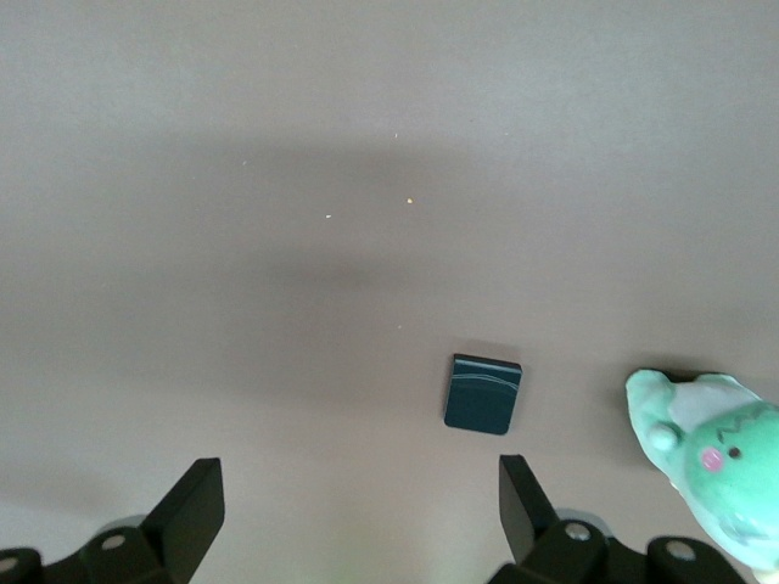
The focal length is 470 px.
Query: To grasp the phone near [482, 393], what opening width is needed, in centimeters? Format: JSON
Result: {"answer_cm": 7}
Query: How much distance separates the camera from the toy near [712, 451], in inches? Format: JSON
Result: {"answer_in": 14}
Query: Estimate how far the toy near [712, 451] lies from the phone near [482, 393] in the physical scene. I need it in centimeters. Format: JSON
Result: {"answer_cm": 21}
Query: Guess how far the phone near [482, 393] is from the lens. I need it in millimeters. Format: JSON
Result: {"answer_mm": 504}
